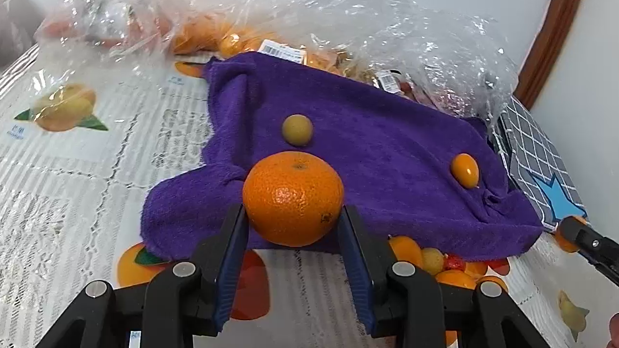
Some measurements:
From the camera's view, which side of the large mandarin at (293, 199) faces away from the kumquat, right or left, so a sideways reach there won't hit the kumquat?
left
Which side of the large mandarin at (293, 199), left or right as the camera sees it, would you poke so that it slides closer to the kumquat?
left
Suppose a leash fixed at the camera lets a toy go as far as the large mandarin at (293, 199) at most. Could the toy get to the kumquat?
no
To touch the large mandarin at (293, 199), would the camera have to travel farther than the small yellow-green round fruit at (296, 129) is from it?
no
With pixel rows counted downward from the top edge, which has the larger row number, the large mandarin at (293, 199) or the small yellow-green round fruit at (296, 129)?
the large mandarin
